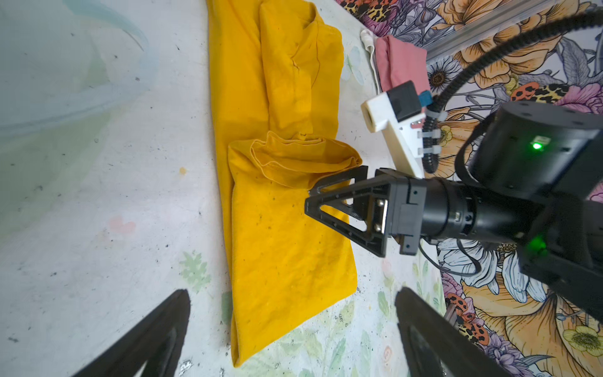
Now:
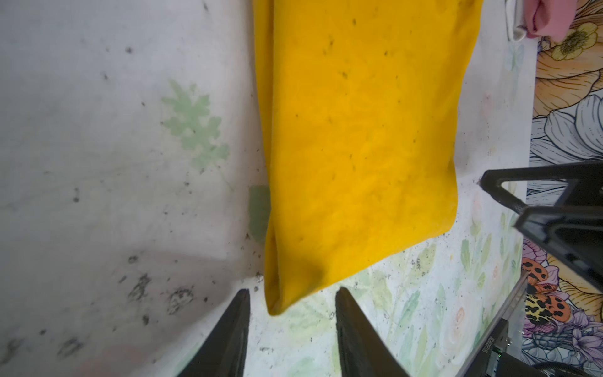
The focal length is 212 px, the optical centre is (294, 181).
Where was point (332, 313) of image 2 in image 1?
[277, 364]
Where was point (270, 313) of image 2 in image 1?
[235, 368]
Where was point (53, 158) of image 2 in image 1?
[134, 304]
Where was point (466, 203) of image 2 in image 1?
[376, 264]
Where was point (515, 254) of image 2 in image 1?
[436, 293]
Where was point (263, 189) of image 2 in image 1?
[229, 294]
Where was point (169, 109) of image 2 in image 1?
[182, 266]
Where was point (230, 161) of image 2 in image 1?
[211, 282]
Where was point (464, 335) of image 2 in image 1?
[395, 370]
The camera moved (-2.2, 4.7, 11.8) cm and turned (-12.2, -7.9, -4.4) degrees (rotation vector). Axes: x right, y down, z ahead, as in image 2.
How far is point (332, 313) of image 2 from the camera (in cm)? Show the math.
In image 1: (277, 364)
Lens distortion: small, but non-square pixels can throw off triangulation
Depth by eye ≈ 14.3 cm
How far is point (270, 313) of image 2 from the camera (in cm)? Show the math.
In image 1: (235, 368)
Lens distortion: small, but non-square pixels can throw off triangulation
Depth by eye ≈ 9.4 cm
